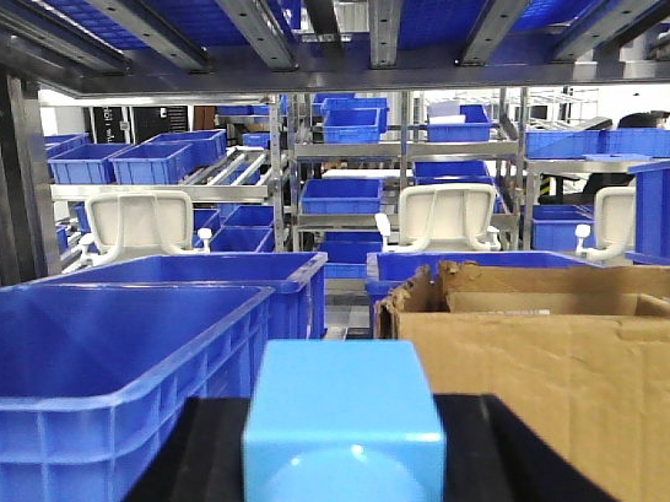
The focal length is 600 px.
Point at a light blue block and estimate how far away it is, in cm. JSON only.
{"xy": [344, 447], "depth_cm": 8.6}
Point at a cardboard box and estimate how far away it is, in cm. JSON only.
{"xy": [625, 393], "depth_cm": 36.6}
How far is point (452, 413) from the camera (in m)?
0.104
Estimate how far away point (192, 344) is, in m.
0.401
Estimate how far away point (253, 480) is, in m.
0.087
